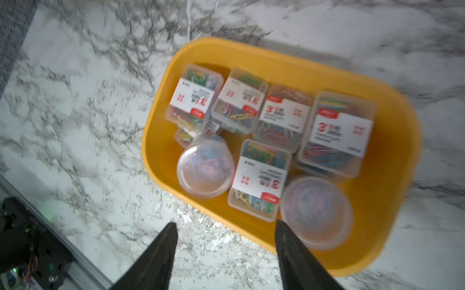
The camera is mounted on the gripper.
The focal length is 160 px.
What's the distance between the gripper's fingertips and the yellow tray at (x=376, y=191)? Give it in centimetres. 15.7
